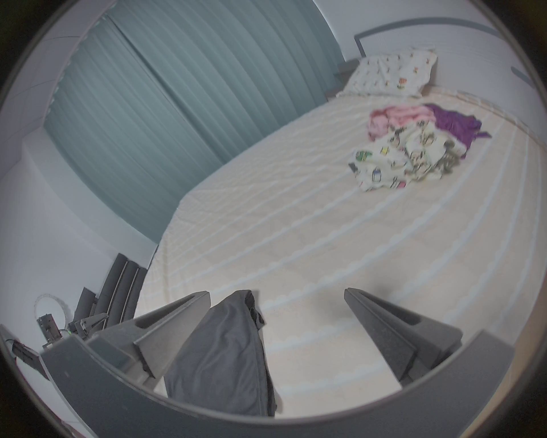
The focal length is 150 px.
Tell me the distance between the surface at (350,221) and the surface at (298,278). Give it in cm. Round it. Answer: 16 centimetres
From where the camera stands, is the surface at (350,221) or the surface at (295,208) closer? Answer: the surface at (350,221)
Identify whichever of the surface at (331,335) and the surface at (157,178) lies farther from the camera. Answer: the surface at (157,178)
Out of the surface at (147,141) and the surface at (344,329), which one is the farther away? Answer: the surface at (147,141)
